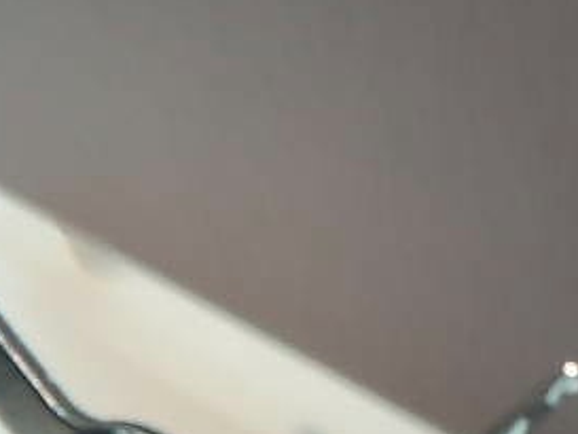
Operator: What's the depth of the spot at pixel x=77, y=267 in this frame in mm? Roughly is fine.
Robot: 369 mm
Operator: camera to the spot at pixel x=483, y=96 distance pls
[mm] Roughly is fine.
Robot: 184 mm
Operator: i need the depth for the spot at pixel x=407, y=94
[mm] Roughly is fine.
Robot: 195 mm
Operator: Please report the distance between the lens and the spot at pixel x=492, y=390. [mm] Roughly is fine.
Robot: 260 mm
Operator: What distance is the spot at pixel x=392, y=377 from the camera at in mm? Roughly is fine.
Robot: 290 mm
